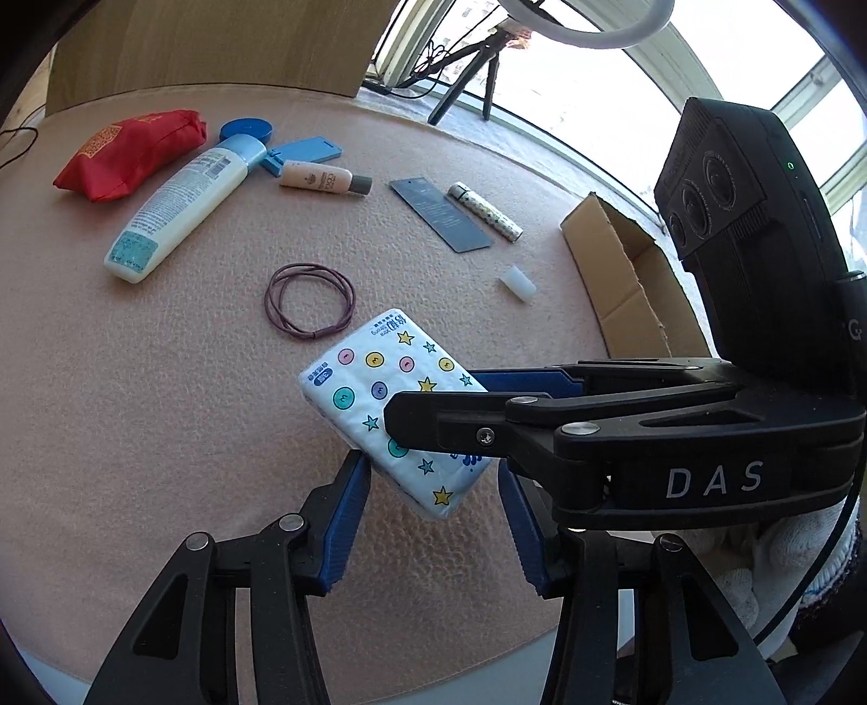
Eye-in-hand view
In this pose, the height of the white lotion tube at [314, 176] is 19 millimetres.
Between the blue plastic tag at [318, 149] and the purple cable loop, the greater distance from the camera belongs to the blue plastic tag.
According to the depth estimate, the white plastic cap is 258 millimetres from the camera.
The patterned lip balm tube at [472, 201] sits 289 millimetres from the camera.
